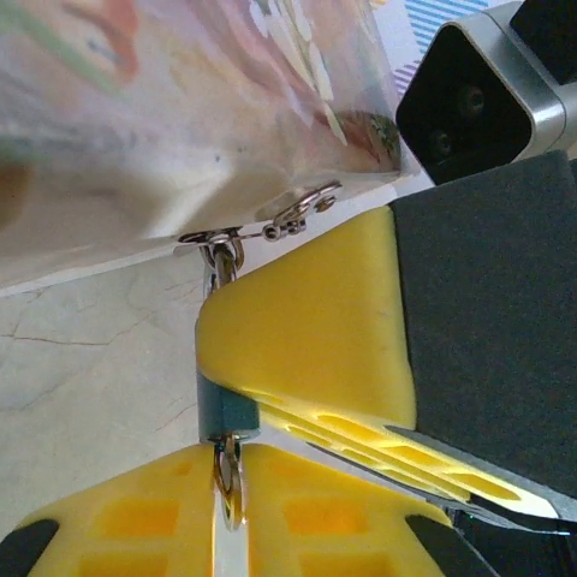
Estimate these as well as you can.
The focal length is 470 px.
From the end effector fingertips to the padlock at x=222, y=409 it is 13 millimetres.
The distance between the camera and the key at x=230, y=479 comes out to 90 millimetres.
